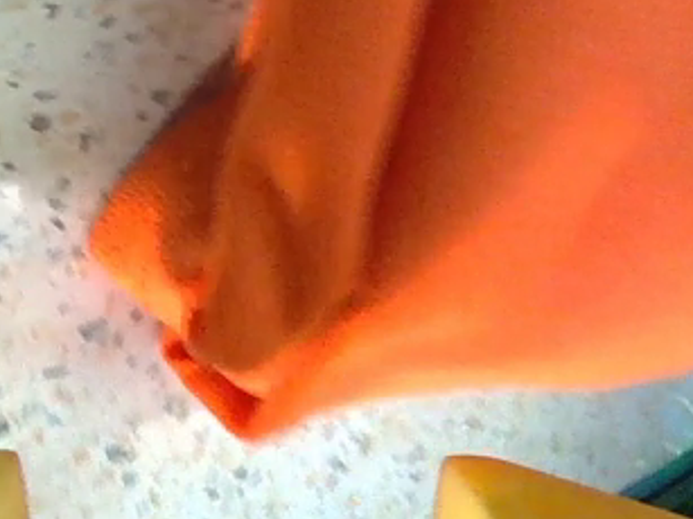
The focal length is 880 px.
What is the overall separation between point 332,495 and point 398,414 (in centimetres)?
2.2

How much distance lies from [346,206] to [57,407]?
4.9 centimetres

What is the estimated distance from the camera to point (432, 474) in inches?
8.62

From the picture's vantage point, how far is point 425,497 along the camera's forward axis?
0.728 ft

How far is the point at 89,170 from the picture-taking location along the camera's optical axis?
10.4cm

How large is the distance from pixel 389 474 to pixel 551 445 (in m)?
0.082

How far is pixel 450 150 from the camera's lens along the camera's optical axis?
0.370 ft

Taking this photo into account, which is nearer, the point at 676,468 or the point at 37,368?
the point at 37,368

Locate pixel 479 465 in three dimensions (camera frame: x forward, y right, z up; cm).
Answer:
(9.0, 1.2, -2.0)

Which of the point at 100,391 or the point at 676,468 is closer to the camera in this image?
the point at 100,391

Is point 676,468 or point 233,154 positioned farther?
point 676,468

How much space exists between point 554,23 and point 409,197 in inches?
1.10

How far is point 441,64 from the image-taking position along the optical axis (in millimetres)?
112

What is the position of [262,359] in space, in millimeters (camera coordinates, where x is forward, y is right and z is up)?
(111, -11, -12)

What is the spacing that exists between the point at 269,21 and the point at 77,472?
72 mm

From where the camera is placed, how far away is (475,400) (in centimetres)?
21.5

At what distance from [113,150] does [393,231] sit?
0.037 metres

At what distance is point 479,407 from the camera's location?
219mm

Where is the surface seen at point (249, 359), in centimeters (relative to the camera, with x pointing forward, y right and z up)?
(11.0, -1.2, -1.2)

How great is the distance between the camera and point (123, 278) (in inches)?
4.35

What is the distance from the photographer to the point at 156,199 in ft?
0.351
